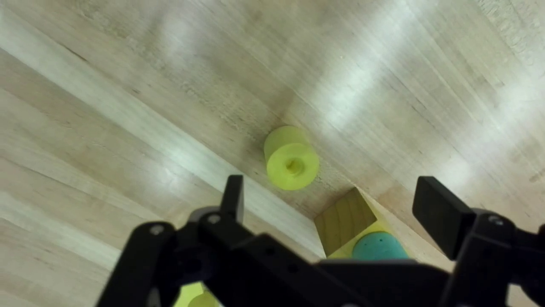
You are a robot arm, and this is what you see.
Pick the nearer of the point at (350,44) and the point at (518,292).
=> point at (350,44)
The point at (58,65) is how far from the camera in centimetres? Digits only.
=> 21.6
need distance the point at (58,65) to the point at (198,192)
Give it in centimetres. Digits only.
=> 13.6
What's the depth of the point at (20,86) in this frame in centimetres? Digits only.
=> 21.9
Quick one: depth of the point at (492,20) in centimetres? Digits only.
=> 22.8
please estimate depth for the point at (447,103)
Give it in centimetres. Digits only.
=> 25.2
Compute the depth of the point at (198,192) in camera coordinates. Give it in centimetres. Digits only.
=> 26.6
